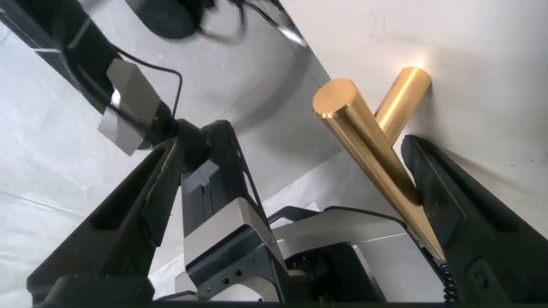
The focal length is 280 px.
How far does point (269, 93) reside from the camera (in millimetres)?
698

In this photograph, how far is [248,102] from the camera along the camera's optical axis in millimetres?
712

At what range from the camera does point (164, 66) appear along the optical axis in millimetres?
617

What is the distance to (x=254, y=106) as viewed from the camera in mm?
724

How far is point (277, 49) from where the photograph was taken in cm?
61.3

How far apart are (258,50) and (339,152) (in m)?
0.472

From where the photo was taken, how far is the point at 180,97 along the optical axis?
2.234ft

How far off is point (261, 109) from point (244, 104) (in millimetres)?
48

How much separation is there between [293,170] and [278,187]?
0.106 meters

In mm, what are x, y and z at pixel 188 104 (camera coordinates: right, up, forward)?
(-208, 118, 689)

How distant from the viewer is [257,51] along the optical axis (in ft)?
1.999

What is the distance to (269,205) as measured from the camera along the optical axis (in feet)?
3.520

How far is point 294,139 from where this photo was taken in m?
0.836

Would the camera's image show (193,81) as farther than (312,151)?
No

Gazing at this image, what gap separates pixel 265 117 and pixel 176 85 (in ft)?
0.784

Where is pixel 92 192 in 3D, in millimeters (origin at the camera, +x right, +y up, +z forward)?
(-555, -122, 852)

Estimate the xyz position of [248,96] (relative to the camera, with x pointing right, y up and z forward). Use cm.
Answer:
(-6.1, 14.0, 69.8)

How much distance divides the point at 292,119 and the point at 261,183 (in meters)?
0.313

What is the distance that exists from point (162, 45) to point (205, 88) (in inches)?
5.08
